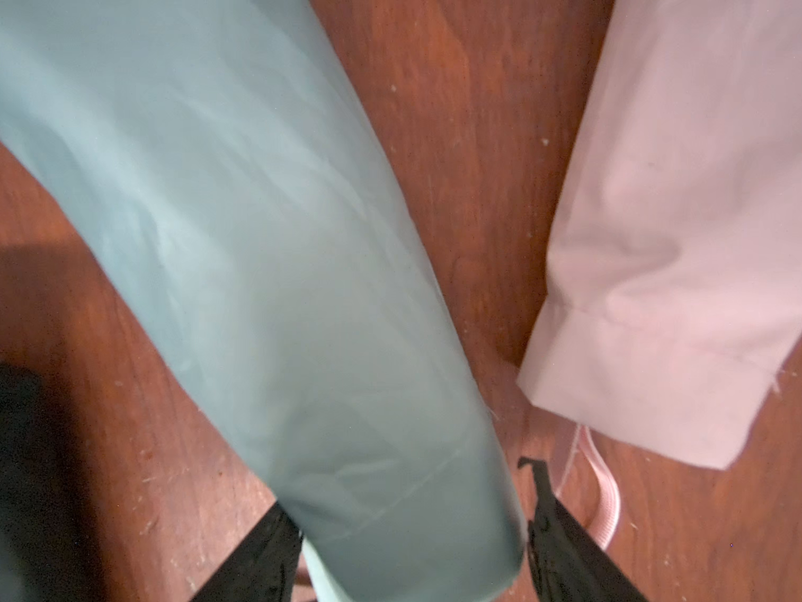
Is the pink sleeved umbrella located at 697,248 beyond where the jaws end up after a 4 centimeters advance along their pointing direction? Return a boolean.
False
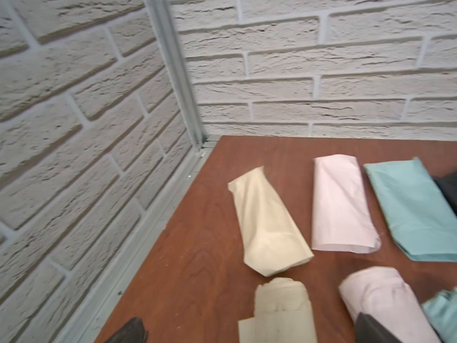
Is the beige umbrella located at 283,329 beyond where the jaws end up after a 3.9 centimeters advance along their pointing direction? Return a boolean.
True
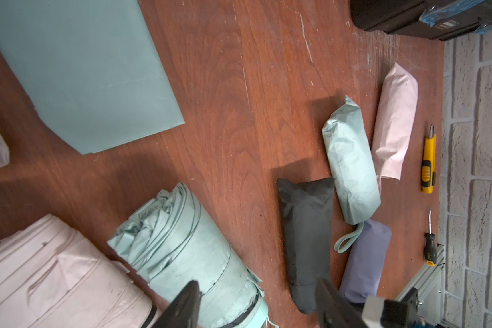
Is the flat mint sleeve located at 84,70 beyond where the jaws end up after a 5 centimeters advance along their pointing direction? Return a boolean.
True
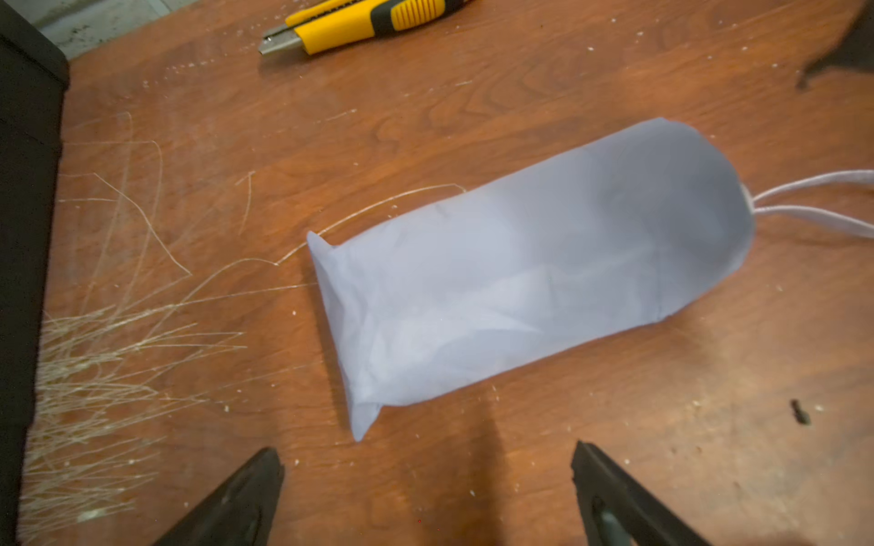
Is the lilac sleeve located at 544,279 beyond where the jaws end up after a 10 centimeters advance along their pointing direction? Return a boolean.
False
